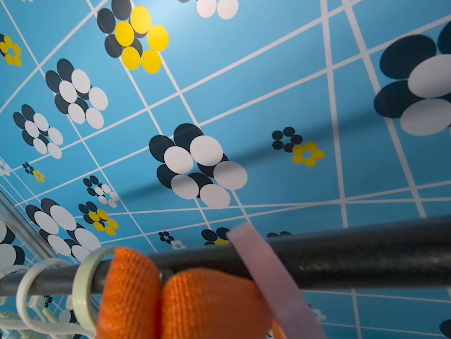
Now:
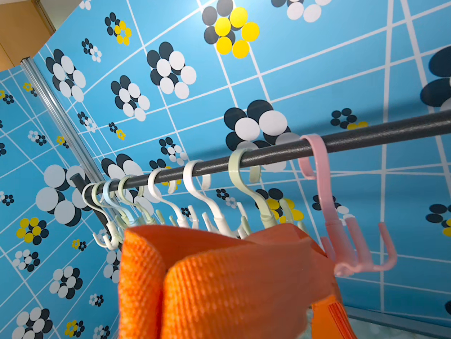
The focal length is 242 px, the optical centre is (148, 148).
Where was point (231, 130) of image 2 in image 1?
[160, 162]
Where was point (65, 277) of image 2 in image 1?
out of view
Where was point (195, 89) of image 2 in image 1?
[110, 116]
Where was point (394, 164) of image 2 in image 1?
[354, 190]
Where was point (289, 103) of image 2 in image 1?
[220, 126]
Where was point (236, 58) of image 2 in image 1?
[148, 73]
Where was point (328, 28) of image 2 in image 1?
[250, 25]
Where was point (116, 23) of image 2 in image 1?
[0, 39]
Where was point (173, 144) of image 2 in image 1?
[99, 183]
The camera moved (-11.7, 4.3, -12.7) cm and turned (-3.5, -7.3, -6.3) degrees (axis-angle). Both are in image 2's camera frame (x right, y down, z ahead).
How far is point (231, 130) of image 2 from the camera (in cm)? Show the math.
In image 1: (160, 162)
Lens distortion: small
Corrected for the turn = (160, 162) rotated by (3.5, 7.3, 6.3) degrees = (190, 150)
Shift in x = 190 - 231 = -41 px
Pixels from centre = 190 - 148 = 42 px
Depth = (focal length · move right - pixels from centre · move ahead) / shift = (242 · (-11.7) - 42 · (-12.7)) / (-41) = (-2831.4 - (-533.4)) / (-41) = -2298 / (-41) = 56.0 cm
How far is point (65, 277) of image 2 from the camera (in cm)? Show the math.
In image 1: out of view, so can't triangulate
Depth ≈ 84.6 cm
